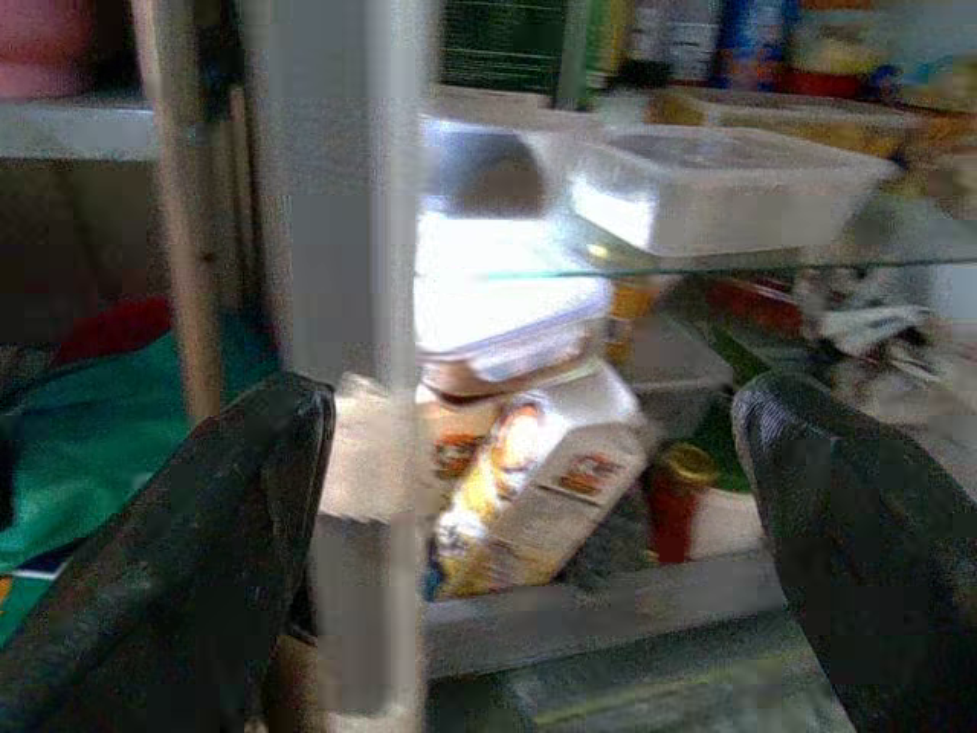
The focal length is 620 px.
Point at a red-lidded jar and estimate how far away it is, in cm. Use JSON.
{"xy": [687, 472], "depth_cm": 43.5}
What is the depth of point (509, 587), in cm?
43.6
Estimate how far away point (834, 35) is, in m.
0.50
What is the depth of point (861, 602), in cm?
7.0
